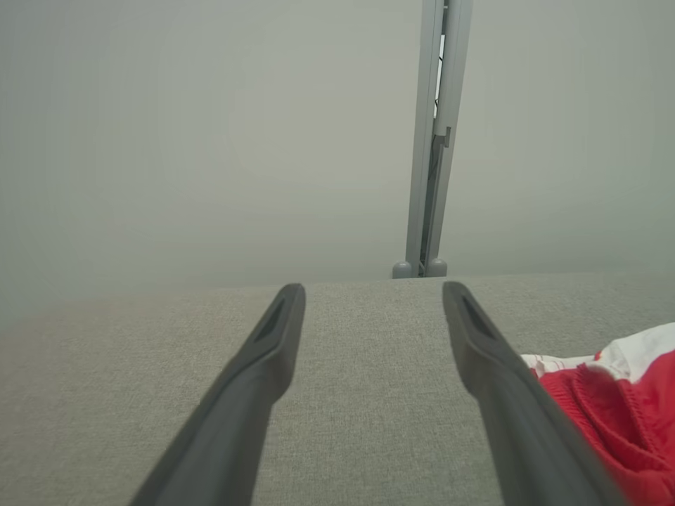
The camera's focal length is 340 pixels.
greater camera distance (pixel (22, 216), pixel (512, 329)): pixel (22, 216)
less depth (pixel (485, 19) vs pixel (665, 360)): pixel (665, 360)
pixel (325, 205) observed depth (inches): 26.2
